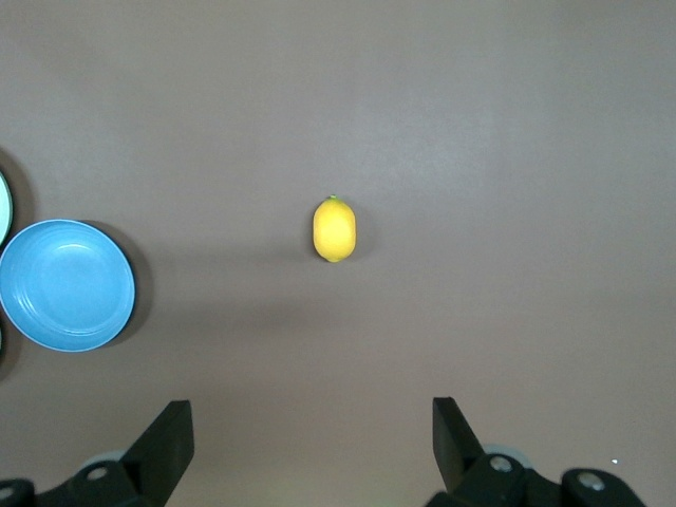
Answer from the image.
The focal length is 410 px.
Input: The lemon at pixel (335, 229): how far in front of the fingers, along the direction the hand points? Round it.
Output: around 0.39 meters
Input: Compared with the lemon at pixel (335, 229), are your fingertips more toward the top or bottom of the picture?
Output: bottom
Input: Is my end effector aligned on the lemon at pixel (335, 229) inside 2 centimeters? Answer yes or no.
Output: no
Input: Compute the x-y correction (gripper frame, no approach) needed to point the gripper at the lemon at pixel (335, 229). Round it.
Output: 0.01 meters right and 0.05 meters up
